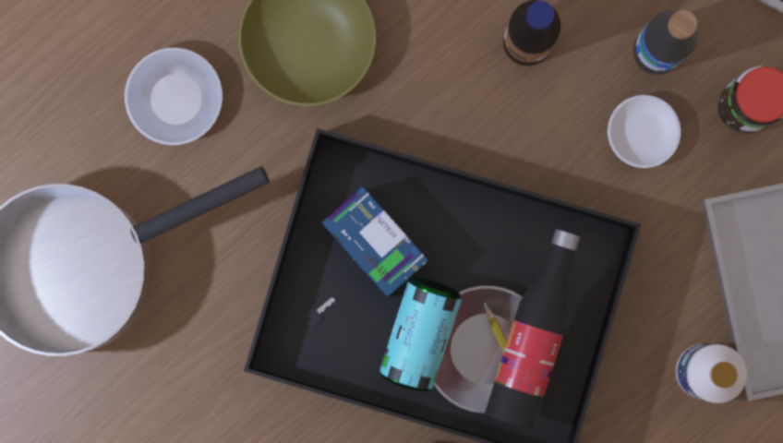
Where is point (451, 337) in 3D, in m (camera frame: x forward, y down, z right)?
(2.505, 0.140, 0.073)

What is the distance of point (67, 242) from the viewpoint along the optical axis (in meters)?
2.514

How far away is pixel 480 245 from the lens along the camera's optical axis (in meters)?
2.514

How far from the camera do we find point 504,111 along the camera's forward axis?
252.5 centimetres

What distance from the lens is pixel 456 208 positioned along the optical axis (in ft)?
8.256

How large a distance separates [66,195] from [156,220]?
0.172 m

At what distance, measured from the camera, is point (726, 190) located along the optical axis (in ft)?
8.268

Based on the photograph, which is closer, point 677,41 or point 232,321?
point 677,41

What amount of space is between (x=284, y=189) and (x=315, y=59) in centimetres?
16.3

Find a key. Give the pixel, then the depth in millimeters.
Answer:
(316, 313), 2508 millimeters

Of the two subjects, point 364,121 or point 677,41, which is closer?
point 677,41

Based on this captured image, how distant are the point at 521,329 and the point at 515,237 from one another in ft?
0.508

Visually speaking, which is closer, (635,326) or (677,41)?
(677,41)

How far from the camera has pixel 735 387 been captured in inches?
93.78

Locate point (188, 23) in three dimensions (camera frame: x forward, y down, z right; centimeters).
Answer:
(253.1, -24.2, -24.8)

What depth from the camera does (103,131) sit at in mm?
2525

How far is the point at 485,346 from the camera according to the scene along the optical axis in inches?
98.61

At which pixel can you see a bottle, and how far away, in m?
[666, 41], 2.355 m

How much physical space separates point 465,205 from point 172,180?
0.359 m
